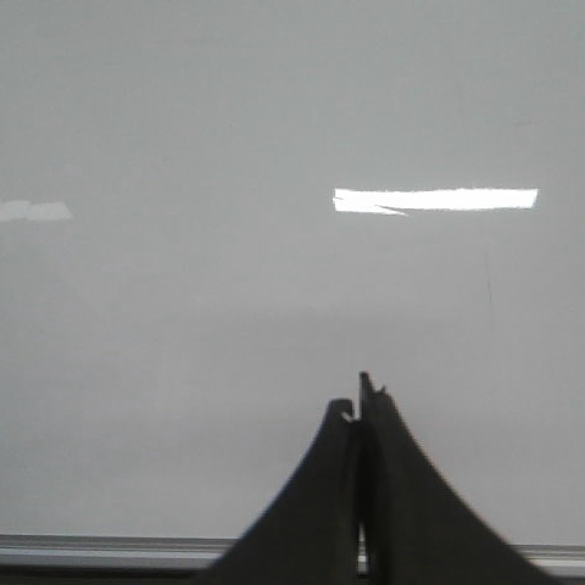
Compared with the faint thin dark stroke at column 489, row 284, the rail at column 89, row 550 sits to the left in the photo.
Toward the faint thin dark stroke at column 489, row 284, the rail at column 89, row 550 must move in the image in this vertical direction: up.
